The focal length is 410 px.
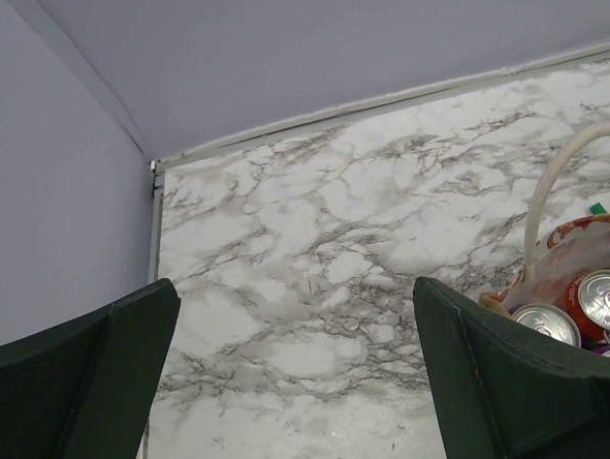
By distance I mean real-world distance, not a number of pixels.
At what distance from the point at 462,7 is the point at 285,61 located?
0.261 meters

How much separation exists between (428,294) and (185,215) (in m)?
0.542

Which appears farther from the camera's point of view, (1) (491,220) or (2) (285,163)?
(2) (285,163)

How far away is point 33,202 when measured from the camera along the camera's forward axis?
17.32 inches

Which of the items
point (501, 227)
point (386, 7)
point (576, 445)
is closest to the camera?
point (576, 445)

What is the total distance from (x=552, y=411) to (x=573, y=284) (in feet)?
1.122

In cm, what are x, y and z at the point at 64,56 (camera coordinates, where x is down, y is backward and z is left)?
(-22.9, -54.1, 31.8)

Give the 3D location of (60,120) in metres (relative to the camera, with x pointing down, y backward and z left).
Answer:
(-0.137, -0.512, 0.307)

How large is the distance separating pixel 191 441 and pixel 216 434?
0.030m

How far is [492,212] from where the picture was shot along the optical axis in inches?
20.14

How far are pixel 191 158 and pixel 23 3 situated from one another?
0.954ft

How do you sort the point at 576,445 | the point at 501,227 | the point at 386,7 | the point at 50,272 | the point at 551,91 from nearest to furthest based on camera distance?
1. the point at 576,445
2. the point at 50,272
3. the point at 501,227
4. the point at 386,7
5. the point at 551,91

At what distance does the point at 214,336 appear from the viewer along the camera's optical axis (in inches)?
20.05

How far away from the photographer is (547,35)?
60.8cm

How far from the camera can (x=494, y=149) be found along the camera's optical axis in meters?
0.561

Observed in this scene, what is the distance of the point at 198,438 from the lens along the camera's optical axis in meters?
0.450

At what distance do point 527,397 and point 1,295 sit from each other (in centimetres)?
44.5

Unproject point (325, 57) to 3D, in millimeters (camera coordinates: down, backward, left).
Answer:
(-255, -603, -31)

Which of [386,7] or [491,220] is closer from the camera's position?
[491,220]

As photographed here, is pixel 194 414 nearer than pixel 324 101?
Yes

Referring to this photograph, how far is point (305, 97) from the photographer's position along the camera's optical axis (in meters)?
0.656

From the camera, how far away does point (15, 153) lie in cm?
43.2

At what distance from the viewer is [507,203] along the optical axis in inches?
20.24
